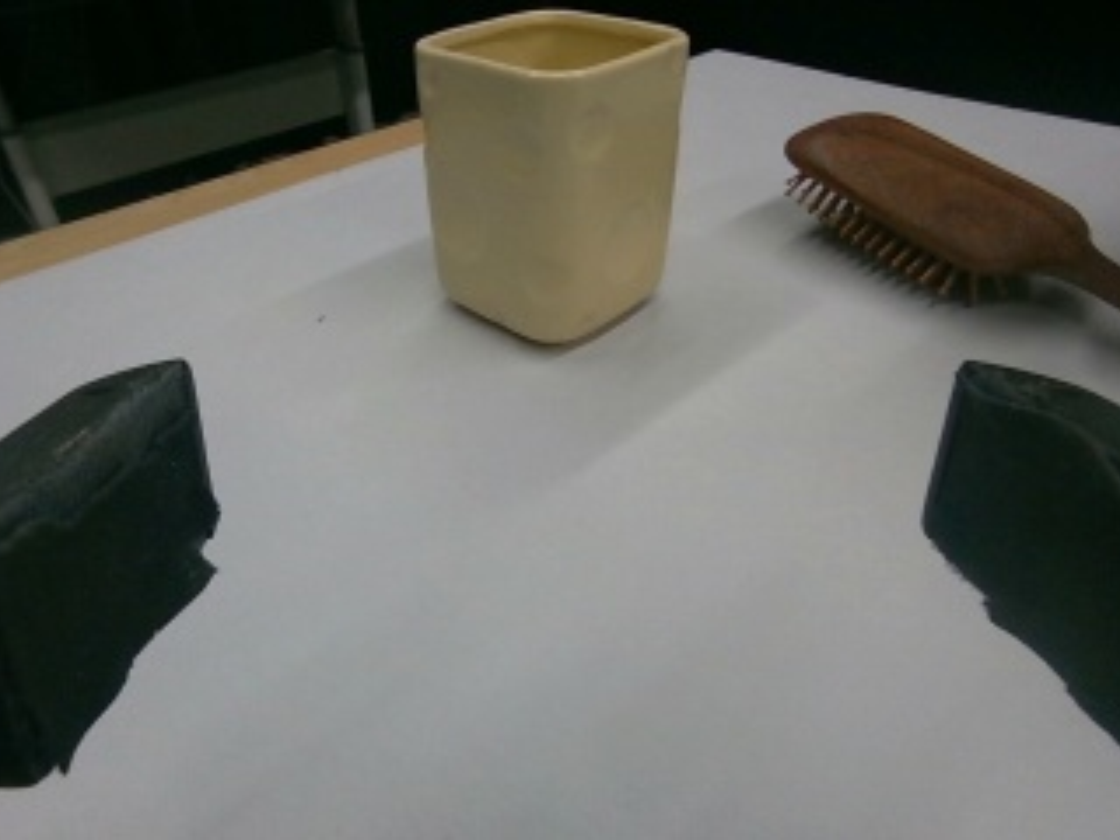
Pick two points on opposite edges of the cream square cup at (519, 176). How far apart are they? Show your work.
Physical size: about 9.6 cm
Endpoints: (428, 176), (673, 176)
Size in the image = 673 - 428 = 245 px
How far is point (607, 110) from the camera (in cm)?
25.7
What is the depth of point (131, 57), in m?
1.608
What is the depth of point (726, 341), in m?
0.321
